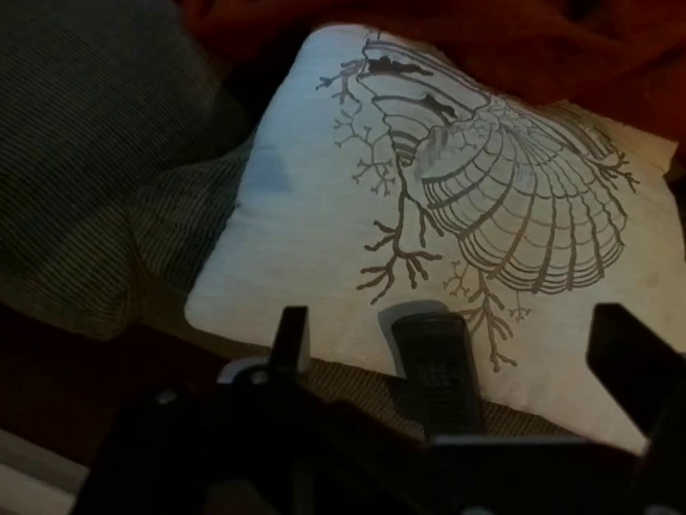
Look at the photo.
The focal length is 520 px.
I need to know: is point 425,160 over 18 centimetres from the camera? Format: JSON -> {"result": true}
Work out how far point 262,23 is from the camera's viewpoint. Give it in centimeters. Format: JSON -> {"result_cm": 53.8}
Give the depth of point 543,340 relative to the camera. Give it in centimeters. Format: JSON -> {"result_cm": 39.3}
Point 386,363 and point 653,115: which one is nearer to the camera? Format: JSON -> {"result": "point 386,363"}
